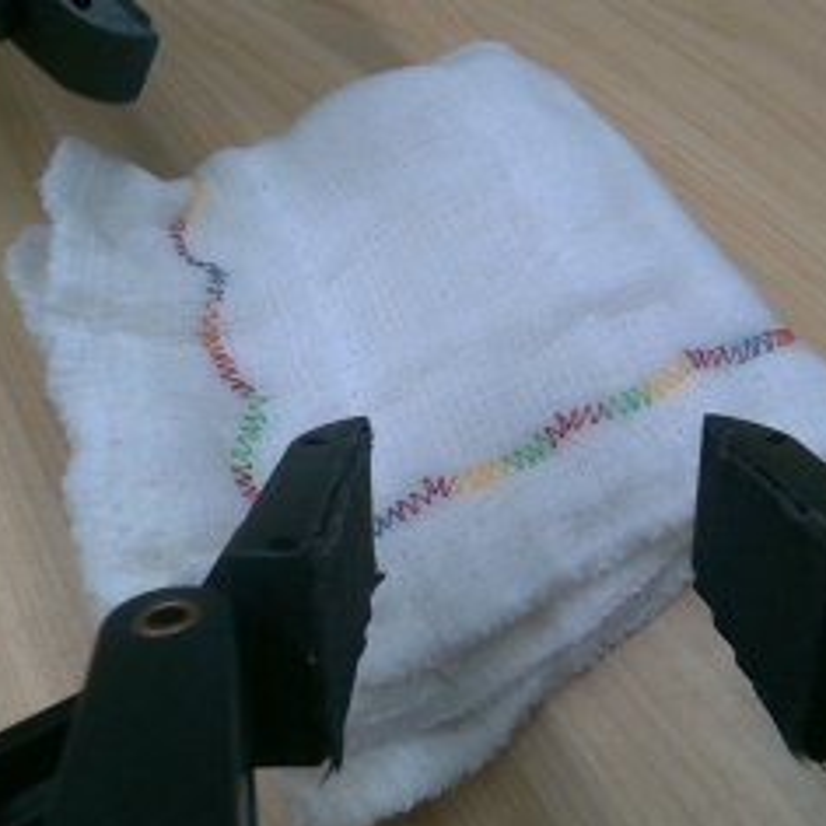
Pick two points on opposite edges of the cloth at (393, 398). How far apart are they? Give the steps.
True span ≈ 13.1 cm
Opposite edges: (203, 164), (600, 653)
Span in pixels = √((600 - 203)² + (653 - 164)²) = 630 px
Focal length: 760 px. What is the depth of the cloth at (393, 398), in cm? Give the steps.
Distance = focal length · true span / span in pixels = 760 · 13.1 / 630 = 15.8 cm
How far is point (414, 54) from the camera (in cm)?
24.2
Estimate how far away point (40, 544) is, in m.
0.148
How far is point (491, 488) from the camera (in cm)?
13.6
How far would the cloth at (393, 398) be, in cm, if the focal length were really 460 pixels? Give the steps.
Distance = focal length · true span / span in pixels = 460 · 13.1 / 630 = 9.6 cm
